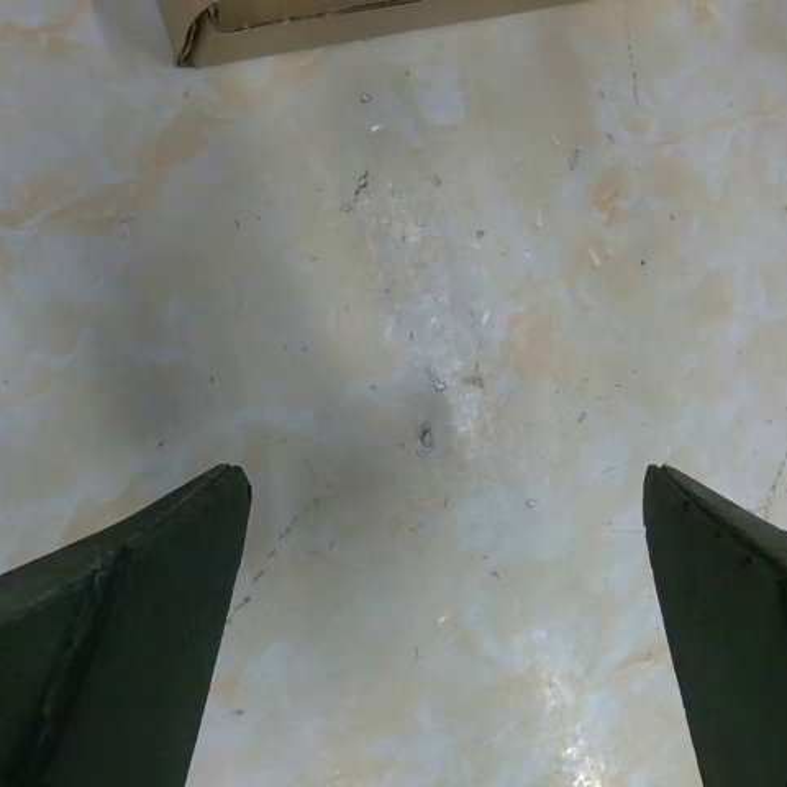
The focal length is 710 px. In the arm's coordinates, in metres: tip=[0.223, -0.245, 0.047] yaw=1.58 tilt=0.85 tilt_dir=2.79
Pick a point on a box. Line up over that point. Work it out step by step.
Box: pixel (225, 31)
Going straight down, the gripper lands at: (389, 455)
Gap right in the picture ≈ -0.042 m
Gap up in the picture ≈ 0.086 m
Picture right, in the arm's axes = (cos(yaw), sin(yaw)) = (cos(1.58), sin(1.58)) = (-0.009, 1.000)
Picture up, in the arm's axes = (-sin(yaw), cos(yaw)) = (-1.000, -0.009)
Move = gap right · picture right + gap up · picture up = -0.042 · (-0.009, 1.000) + 0.086 · (-1.000, -0.009) = (-0.086, -0.043) m
Target = tip + move = (0.223, -0.245) + (-0.086, -0.043) = (0.137, -0.288) m
Distance to move = √((-0.086)² + (-0.043)²) = 0.096 m
Lined up before moving (within 0.02 m)? 0.096 ≥ 0.02, so no
